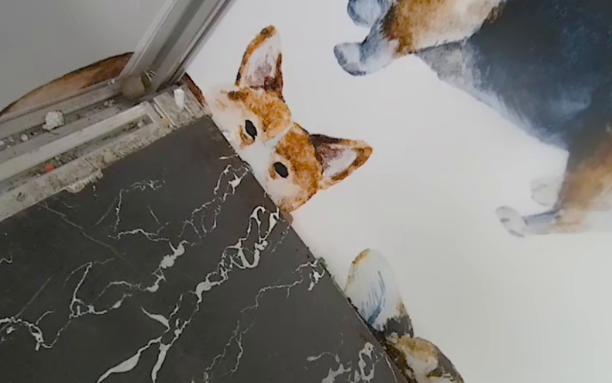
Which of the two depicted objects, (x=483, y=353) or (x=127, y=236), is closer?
(x=127, y=236)

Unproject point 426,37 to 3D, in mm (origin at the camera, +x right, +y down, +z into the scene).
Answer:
(92, -108, 431)

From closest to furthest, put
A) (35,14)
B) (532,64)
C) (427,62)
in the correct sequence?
(35,14), (532,64), (427,62)

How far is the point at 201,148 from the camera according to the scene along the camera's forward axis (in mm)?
479

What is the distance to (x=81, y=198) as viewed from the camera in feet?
1.205

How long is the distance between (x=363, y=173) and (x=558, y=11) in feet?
0.621

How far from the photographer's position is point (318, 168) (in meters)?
0.513

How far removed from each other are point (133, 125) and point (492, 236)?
324mm

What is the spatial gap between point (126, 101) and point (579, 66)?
37.0cm

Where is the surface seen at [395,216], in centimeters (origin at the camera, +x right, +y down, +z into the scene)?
(8.3, 2.5, 49.4)

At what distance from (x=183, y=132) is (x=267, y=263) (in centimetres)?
13.1

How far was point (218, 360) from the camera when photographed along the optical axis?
37.3cm

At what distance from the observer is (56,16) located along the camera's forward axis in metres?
0.369

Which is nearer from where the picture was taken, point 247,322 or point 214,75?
point 247,322

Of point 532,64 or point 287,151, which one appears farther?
point 287,151

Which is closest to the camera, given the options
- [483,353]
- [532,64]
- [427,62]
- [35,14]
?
[35,14]

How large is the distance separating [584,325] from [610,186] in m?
0.121

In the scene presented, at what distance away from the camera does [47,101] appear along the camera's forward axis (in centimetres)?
44.1

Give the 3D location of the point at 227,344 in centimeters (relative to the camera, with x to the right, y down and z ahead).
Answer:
(-6.1, 11.1, 38.6)

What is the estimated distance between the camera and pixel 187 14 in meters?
0.487

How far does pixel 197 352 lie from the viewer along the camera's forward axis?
0.364 meters

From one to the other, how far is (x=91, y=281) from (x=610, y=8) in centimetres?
38.4

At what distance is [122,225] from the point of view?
1.242ft
